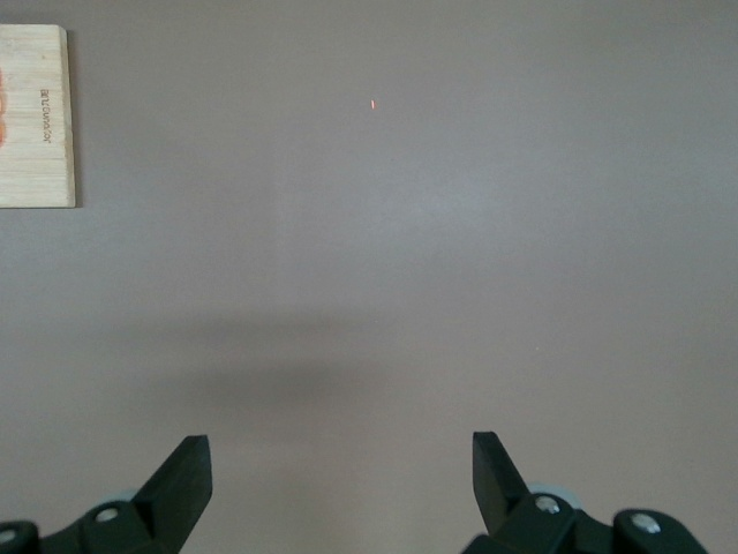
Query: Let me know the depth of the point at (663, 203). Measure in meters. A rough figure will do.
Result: 0.63 m
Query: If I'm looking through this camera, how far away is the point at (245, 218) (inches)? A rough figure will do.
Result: 25 in
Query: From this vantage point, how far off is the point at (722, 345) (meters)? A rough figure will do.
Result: 0.64 m
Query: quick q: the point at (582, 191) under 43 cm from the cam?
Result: no
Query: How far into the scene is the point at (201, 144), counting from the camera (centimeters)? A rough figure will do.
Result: 62 cm
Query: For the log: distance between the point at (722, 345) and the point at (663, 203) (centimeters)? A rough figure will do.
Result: 23 cm
